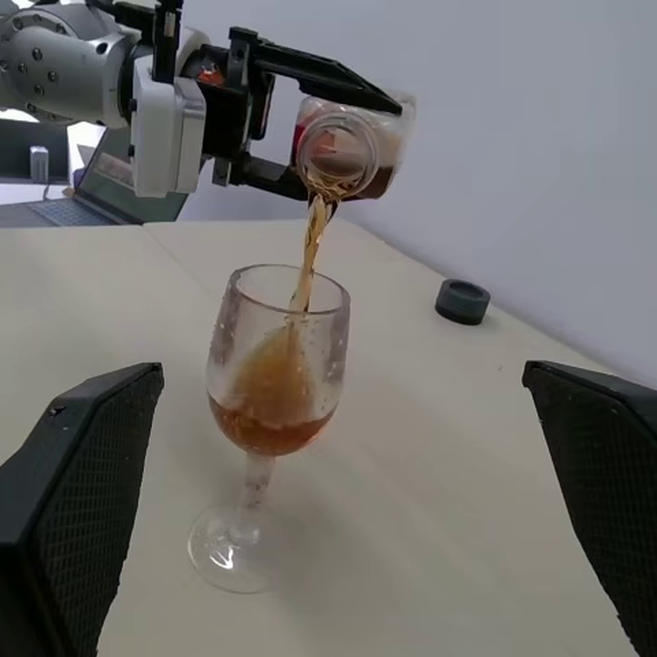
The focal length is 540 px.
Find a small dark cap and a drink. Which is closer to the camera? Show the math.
Small dark cap: pixel (463, 297), depth ≈ 66.8 cm
Drink: pixel (310, 255), depth ≈ 27.9 cm
Depths: 27.9 < 66.8
Answer: drink
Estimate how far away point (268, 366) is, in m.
0.254
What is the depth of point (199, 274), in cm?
67.4
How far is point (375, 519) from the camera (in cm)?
36.8
